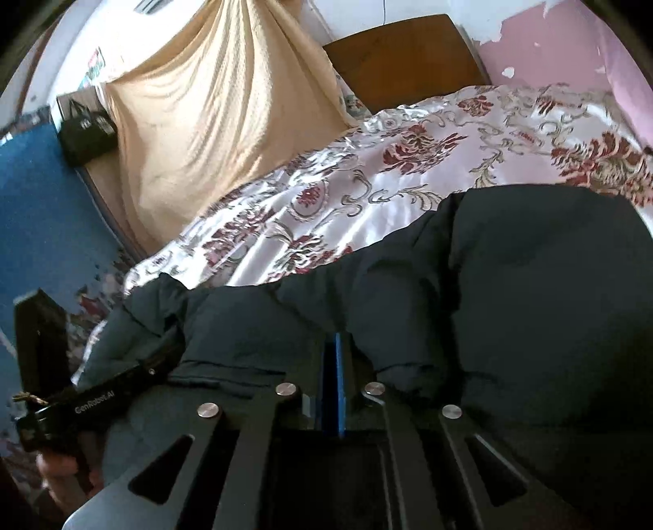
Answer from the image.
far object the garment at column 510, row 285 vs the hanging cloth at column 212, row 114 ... hanging cloth
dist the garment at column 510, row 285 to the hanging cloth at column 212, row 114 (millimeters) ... 1140
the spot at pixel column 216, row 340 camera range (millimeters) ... 159
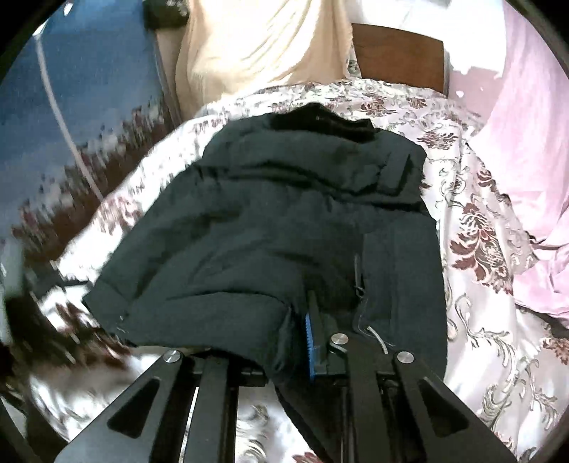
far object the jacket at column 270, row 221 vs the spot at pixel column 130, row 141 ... spot at pixel column 130, row 141
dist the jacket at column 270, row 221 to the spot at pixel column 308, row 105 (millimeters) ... 321
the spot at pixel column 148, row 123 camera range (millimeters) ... 916
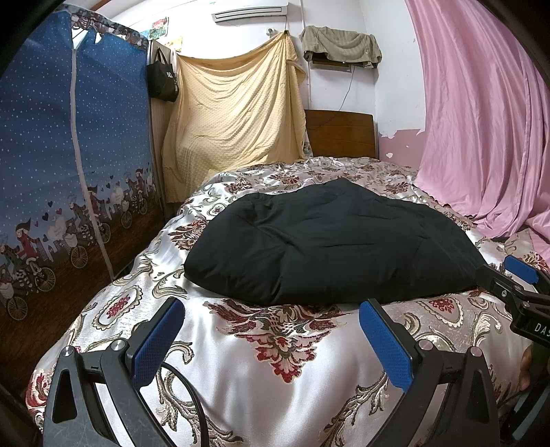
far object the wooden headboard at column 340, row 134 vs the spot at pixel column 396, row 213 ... wooden headboard at column 340, row 134
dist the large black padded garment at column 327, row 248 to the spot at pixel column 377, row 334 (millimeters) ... 177
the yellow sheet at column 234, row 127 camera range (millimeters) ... 1422
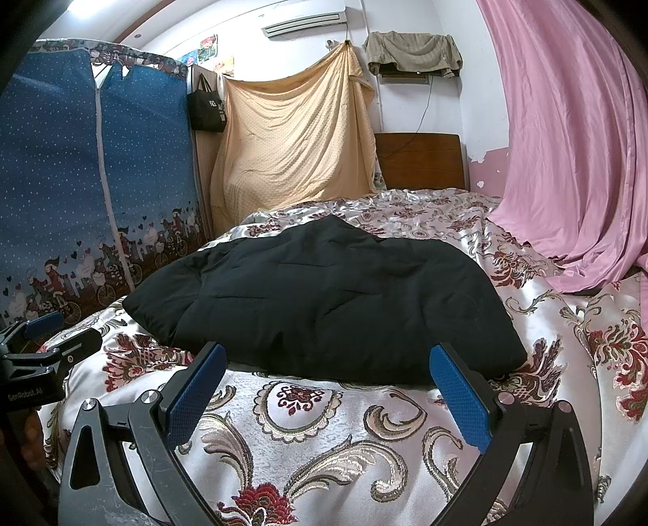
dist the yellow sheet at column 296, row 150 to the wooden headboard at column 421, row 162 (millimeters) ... 964
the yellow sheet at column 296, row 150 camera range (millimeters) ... 1546
